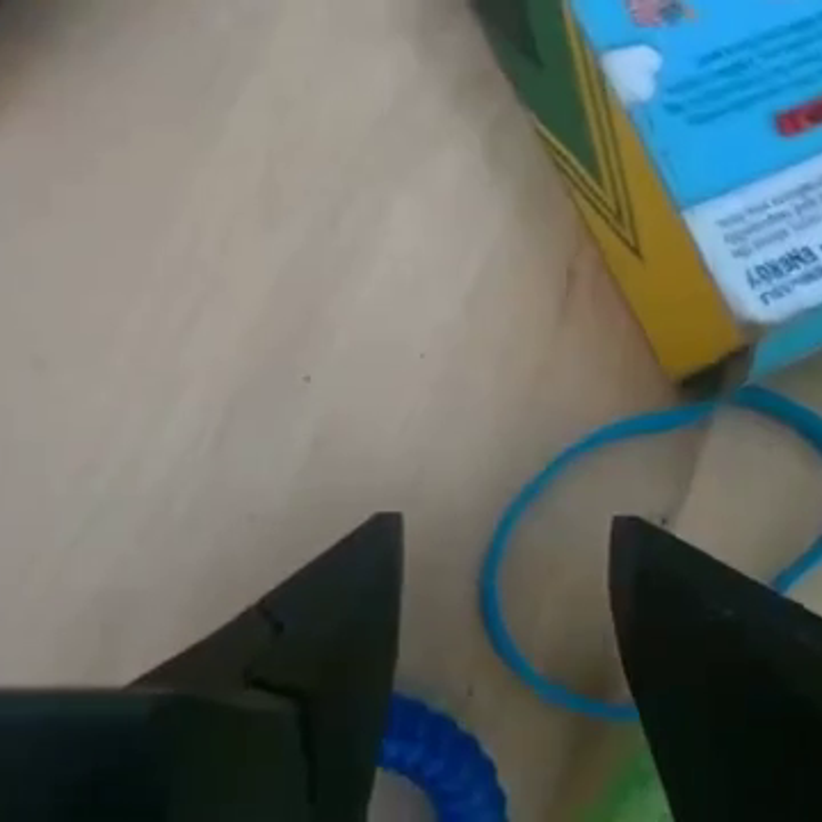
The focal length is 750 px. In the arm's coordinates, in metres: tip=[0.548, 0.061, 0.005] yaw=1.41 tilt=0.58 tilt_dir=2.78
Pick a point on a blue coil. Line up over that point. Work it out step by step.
Blue coil: at (439, 754)
Where the gripper would land: (510, 542)
Error right in the picture: about -0.011 m
Error up in the picture: about -0.030 m
Picture right, in the arm's axes = (cos(yaw), sin(yaw)) = (cos(1.41), sin(1.41)) = (0.160, 0.987)
Picture up, in the arm's axes = (-sin(yaw), cos(yaw)) = (-0.987, 0.160)
Move = error right * picture right + error up * picture up = -0.011 * (0.160, 0.987) + (-0.030) * (-0.987, 0.160) = (0.028, -0.016) m
New position = tip + move = (0.548, 0.061) + (0.028, -0.016) = (0.576, 0.045) m
Length of the move = sqrt(0.028^2 + (-0.016)^2) = 0.032 m
Lined up before the move (within 0.02 m)? 0.032 >= 0.02, so no
